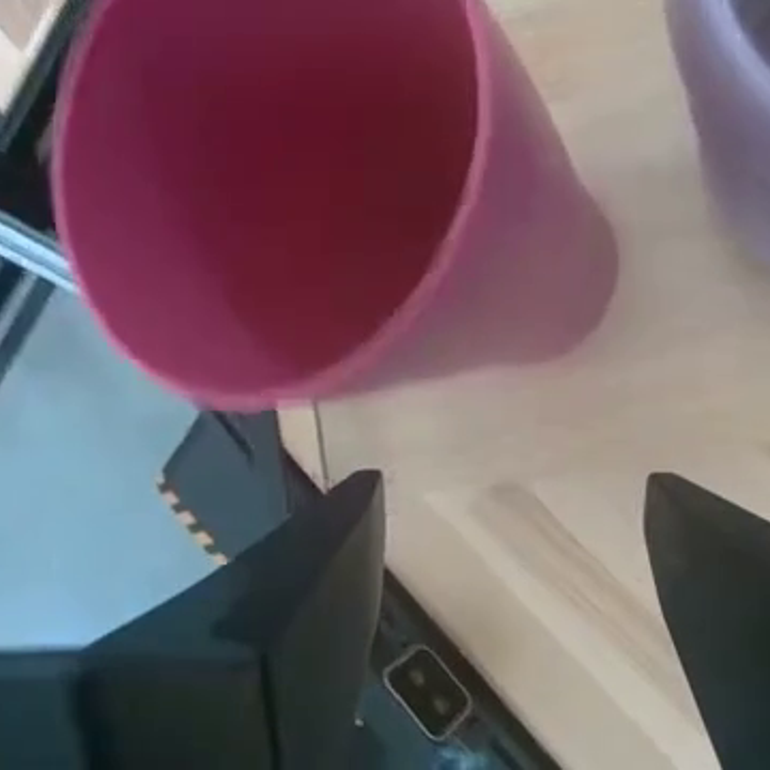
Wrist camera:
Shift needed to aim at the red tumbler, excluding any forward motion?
left by 0.046 metres and up by 0.047 metres
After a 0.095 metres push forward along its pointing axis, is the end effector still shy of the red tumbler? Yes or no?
no
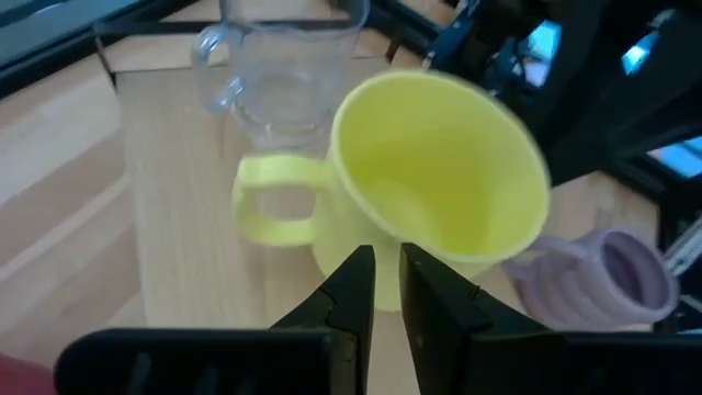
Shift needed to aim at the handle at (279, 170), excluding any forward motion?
left by 0.038 metres and up by 0.021 metres
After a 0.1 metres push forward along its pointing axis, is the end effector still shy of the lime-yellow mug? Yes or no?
no
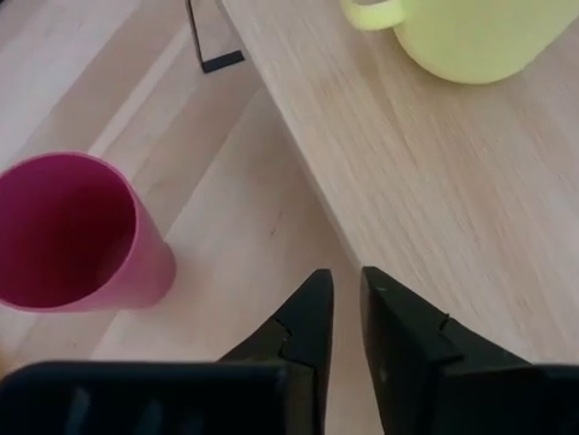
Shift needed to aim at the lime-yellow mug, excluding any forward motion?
right by 0.065 metres and up by 0.072 metres
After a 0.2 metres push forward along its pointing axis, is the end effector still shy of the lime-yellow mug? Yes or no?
no
